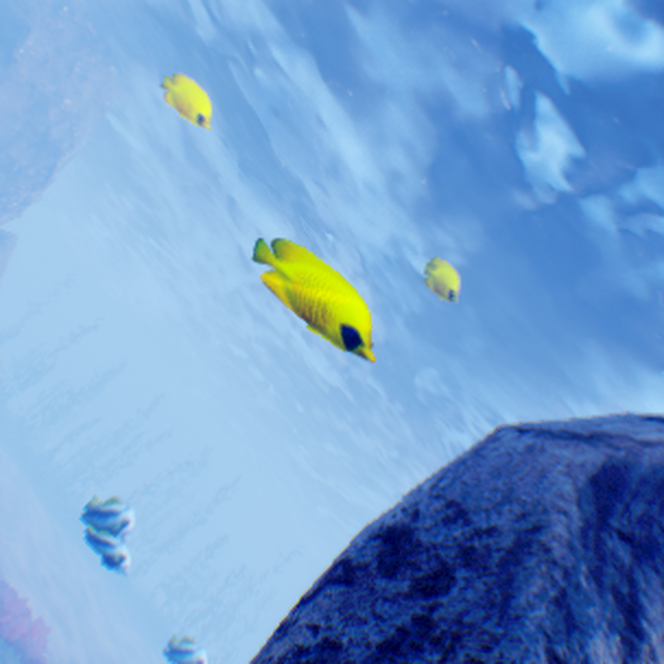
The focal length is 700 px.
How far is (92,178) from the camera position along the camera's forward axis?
1684 inches

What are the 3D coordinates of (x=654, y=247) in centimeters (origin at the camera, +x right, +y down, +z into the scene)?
(549, -153, 1210)

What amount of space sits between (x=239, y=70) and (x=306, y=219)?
17.5ft

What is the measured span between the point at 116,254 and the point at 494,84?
152ft

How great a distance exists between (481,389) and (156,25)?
595 inches

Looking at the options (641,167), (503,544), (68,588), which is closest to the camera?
(503,544)

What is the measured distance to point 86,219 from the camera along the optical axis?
5449 centimetres

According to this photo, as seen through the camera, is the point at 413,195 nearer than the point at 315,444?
Yes

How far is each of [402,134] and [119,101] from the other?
18354mm

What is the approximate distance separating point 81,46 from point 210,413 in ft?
159

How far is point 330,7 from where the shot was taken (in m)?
13.9

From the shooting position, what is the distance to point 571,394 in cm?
1740

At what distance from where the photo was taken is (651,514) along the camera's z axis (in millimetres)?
3234

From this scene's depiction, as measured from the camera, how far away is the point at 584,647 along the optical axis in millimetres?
2632

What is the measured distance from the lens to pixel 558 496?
121 inches

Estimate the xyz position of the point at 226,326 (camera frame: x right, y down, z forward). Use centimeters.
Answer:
(-621, -61, 4075)

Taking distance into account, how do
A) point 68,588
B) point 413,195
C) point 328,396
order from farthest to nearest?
point 328,396
point 68,588
point 413,195

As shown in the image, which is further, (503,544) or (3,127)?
(3,127)

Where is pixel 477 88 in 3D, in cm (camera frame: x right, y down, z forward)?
(268, -456, 1248)

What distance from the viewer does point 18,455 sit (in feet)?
128

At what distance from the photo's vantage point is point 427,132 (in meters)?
14.5

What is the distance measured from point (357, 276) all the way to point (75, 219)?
43974mm

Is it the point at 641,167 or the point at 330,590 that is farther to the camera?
the point at 641,167
